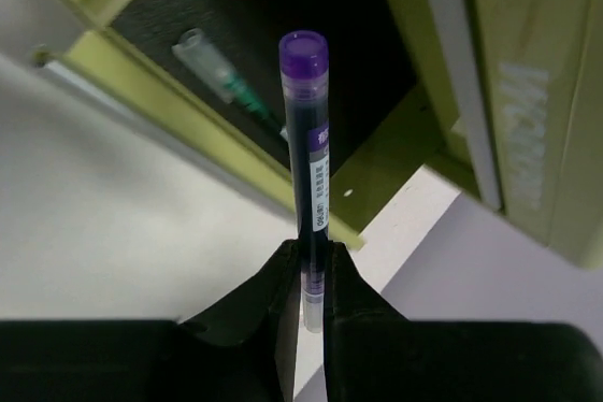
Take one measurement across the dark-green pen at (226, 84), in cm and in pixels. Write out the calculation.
Actual size ≈ 1.5 cm
Opposite edges: (216, 94), (238, 75)
Apparent size = sqrt((238 - 216)^2 + (94 - 75)^2) = 29 px
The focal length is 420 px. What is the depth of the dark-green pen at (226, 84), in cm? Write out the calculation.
Distance from the camera = focal length * actual size / apparent size = 420 * 1.5 / 29 = 21.7 cm
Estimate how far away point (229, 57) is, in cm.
21.7
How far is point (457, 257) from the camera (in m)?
0.67
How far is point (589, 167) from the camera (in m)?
0.15
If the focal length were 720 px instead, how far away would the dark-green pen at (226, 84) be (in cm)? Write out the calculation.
Distance from the camera = focal length * actual size / apparent size = 720 * 1.5 / 29 = 37.2 cm
